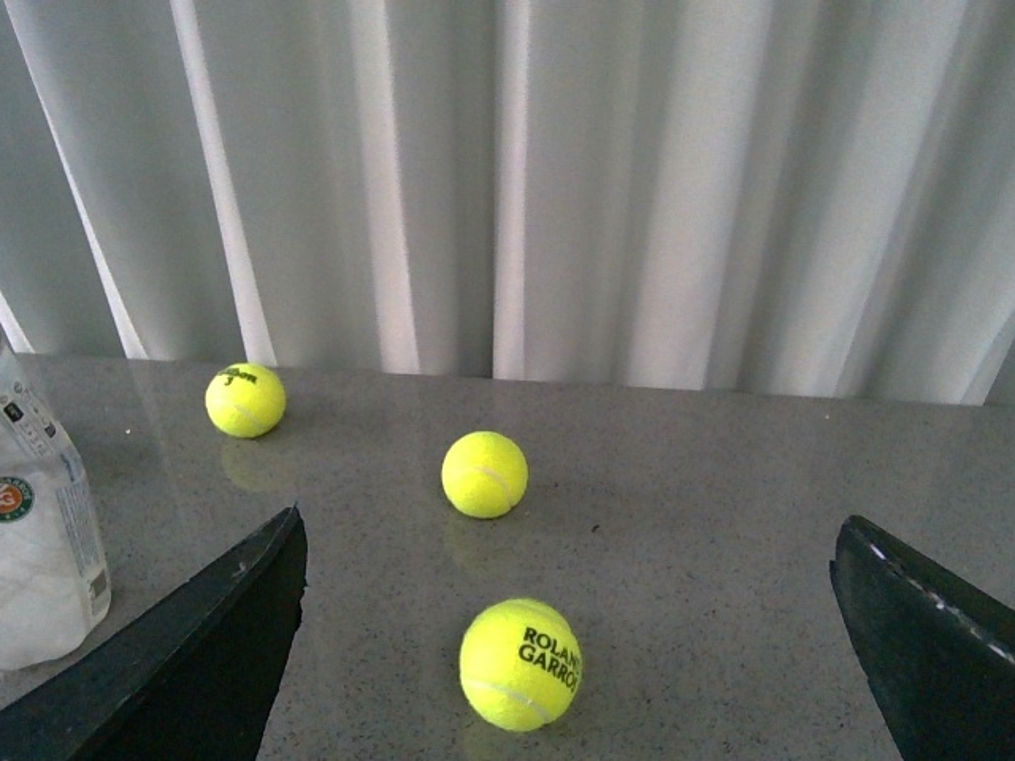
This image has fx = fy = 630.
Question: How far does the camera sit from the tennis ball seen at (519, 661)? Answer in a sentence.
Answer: The distance between the camera and the tennis ball seen at (519, 661) comes out to 12.7 inches.

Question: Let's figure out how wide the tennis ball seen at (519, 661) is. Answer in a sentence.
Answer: The span of the tennis ball seen at (519, 661) from edge to edge is 2.6 inches.

